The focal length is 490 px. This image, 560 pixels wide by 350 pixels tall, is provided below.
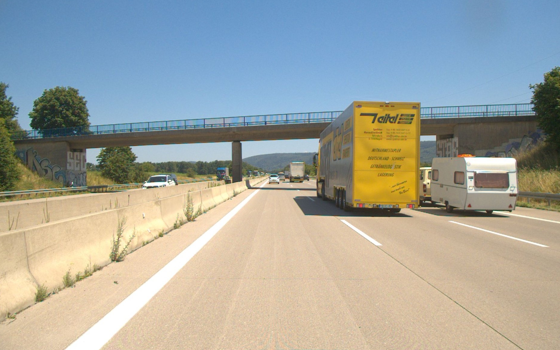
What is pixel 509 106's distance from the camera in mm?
42518

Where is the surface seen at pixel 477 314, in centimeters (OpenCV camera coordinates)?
(219, 147, 535)

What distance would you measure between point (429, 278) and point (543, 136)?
133ft

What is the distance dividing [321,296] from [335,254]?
10.4 feet

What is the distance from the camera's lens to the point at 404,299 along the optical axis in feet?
19.7

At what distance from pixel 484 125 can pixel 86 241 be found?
4188cm

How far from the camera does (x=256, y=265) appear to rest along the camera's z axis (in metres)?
8.15

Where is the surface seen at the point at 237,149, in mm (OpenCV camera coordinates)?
(-4616, -2637, 53208)

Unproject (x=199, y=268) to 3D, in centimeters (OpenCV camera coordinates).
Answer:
(-129, 143, 780)

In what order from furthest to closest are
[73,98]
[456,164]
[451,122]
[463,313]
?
[73,98] > [451,122] > [456,164] > [463,313]

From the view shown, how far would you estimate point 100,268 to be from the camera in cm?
777

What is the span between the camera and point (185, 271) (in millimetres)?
7717

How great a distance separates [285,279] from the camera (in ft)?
23.0

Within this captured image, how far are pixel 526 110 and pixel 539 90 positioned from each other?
11908 mm

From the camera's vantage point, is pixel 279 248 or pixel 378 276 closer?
pixel 378 276

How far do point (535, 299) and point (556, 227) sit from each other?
9804 mm

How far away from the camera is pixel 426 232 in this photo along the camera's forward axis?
42.2 feet

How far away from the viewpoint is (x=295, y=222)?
15124 mm

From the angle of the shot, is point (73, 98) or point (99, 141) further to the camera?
point (73, 98)

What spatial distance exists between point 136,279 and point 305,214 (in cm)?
1206

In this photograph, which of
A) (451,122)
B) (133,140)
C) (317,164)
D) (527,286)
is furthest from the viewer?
(133,140)

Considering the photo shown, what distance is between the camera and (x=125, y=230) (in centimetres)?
874

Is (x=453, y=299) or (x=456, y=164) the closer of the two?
(x=453, y=299)
